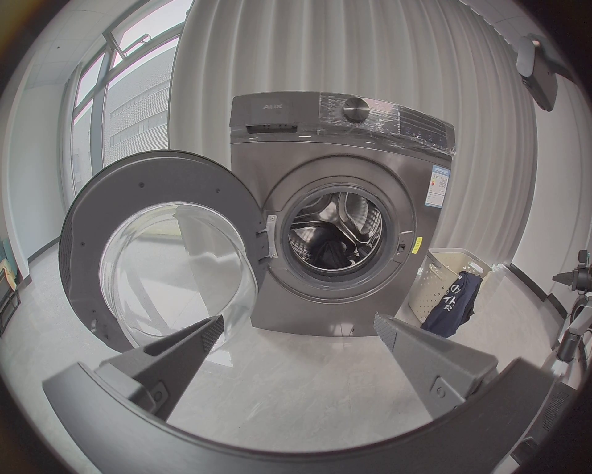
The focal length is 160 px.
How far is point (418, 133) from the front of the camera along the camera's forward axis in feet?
0.902

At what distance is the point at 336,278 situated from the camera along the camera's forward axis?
0.512 m

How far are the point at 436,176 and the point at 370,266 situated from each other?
0.322 meters

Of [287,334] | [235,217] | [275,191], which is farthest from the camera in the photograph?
[287,334]

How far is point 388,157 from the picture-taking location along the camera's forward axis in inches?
12.44

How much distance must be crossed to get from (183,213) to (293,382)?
0.619 m

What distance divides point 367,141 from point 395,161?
8.3cm

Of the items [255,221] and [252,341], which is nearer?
[255,221]

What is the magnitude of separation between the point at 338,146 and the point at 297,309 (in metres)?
0.524

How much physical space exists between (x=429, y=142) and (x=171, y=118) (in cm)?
127.8

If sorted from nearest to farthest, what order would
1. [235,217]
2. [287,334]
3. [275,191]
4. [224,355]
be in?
1. [235,217]
2. [275,191]
3. [224,355]
4. [287,334]

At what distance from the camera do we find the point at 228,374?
44.4 cm

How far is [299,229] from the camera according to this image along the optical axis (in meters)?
0.739

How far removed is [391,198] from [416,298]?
672 millimetres

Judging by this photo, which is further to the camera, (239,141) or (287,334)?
(287,334)

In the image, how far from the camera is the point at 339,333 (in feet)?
1.942

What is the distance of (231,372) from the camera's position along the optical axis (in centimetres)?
45.0

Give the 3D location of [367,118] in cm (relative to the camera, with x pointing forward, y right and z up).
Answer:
(28.2, 15.7, 26.0)

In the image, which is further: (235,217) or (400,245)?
(400,245)

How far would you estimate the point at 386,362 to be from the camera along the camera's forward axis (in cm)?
48.8

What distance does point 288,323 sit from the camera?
23.16 inches

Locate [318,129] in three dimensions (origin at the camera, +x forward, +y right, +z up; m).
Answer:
(0.306, 0.050, 0.233)

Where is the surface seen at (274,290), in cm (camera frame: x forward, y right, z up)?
(51.7, -7.1, -17.9)
